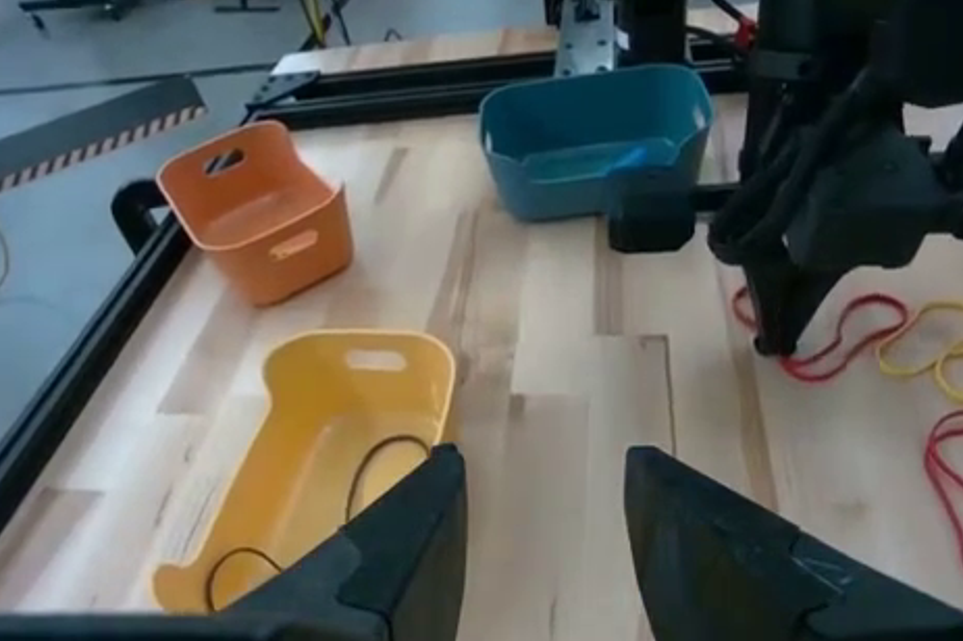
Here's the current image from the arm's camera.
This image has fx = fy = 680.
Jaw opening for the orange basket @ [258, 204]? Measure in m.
0.110 meters.
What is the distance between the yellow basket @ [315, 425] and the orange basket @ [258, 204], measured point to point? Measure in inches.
10.0 inches.
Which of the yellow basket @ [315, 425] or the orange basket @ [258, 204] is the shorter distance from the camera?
The yellow basket.
